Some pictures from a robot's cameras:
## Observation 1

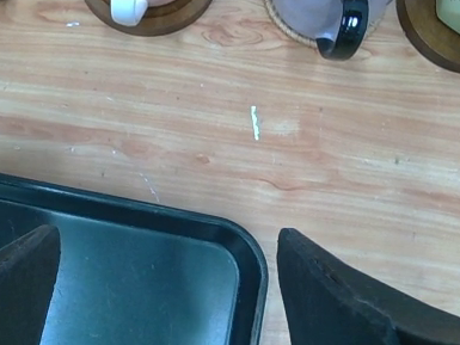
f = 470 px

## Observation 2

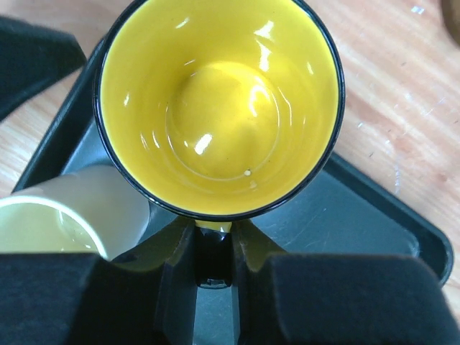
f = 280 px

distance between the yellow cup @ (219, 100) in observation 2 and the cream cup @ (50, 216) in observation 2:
17.0 centimetres
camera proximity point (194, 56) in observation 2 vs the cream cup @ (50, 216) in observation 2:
point (194, 56) in observation 2
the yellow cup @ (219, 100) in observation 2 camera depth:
14.9 centimetres
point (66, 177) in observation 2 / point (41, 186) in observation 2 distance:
2.2 centimetres
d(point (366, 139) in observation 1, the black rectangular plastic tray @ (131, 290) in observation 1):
20.1 centimetres
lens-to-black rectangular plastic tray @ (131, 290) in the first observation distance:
30.7 centimetres
